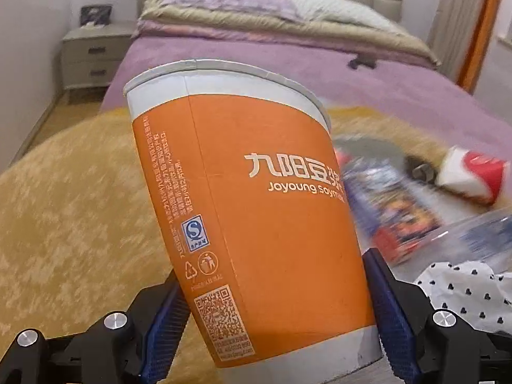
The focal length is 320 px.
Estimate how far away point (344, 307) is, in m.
0.088
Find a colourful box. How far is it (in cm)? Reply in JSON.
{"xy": [392, 207], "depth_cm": 24.5}
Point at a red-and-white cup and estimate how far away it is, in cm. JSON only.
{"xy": [473, 173], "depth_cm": 28.6}
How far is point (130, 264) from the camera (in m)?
0.183
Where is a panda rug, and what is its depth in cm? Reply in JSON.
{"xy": [36, 249], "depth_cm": 16.8}
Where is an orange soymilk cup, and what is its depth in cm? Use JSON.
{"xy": [251, 217], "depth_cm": 9.0}
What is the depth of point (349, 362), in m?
0.082
